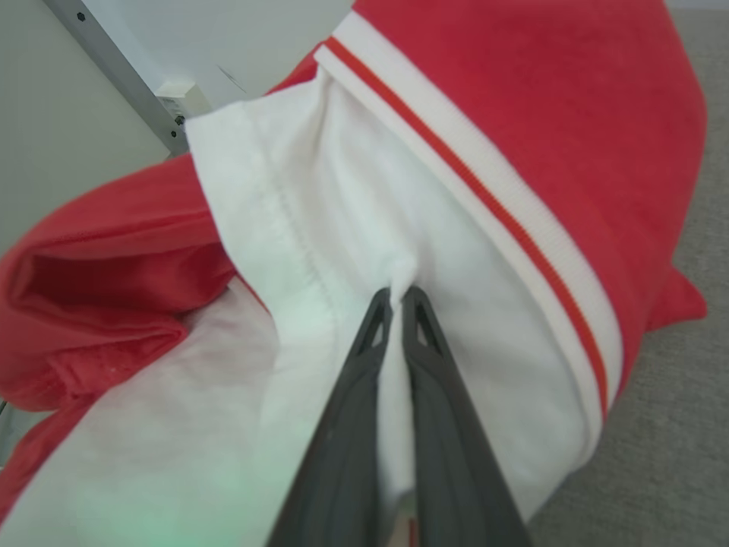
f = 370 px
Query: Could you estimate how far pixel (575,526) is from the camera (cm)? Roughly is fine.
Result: That's 8 cm.
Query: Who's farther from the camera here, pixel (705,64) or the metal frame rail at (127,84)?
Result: The metal frame rail at (127,84) is farther.
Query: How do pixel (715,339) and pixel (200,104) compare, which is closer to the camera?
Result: The closer one is pixel (715,339).
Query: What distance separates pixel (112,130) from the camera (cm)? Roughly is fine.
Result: Estimated at 63 cm.
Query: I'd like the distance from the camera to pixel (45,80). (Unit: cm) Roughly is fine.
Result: The camera is 53 cm from pixel (45,80).
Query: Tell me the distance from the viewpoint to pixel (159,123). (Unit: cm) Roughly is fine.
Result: Depth: 68 cm.
